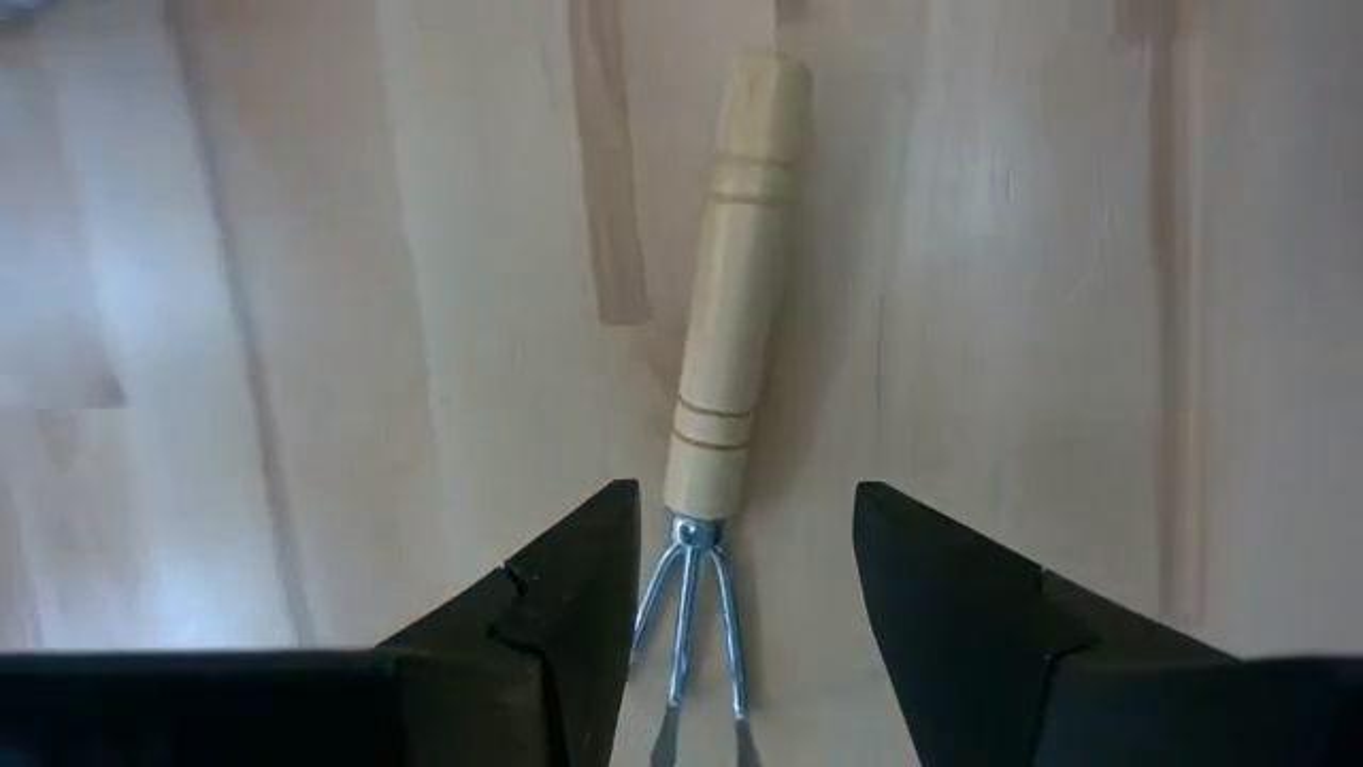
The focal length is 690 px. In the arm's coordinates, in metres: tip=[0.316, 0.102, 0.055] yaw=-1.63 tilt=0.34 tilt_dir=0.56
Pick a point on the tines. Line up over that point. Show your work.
Tines: pixel (684, 629)
Where the gripper would land: (775, 459)
Offset right in the image ≈ -0.021 m
Offset up in the image ≈ -0.041 m
Image right, in the arm's axes = (cos(yaw), sin(yaw)) = (cos(-1.63), sin(-1.63)) = (-0.059, -0.998)
Image up, in the arm's axes = (-sin(yaw), cos(yaw)) = (0.998, -0.059)
Move = offset right × image right + offset up × image up = -0.021 × (-0.059, -0.998) + (-0.041) × (0.998, -0.059) = (-0.040, 0.023) m
Goal = tip + move = (0.316, 0.102) + (-0.040, 0.023) = (0.276, 0.125) m
Distance to move = √((-0.040)² + 0.023²) = 0.046 m
Already lined up (within 0.02 m)? 0.046 ≥ 0.02, so no
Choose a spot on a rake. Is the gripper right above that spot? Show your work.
Rake: pixel (733, 320)
Where the gripper would land: (775, 459)
Offset right in the image ≈ -0.007 m
Offset up in the image ≈ 0.031 m
Image right, in the arm's axes = (cos(yaw), sin(yaw)) = (cos(-1.63), sin(-1.63)) = (-0.059, -0.998)
Image up, in the arm's axes = (-sin(yaw), cos(yaw)) = (0.998, -0.059)
Move = offset right × image right + offset up × image up = -0.007 × (-0.059, -0.998) + 0.031 × (0.998, -0.059) = (0.031, 0.005) m
Goal = tip + move = (0.316, 0.102) + (0.031, 0.005) = (0.347, 0.107) m
Distance to move = √(0.031² + 0.005²) = 0.031 m
Lined up (within 0.02 m)? 0.031 ≥ 0.02, so no
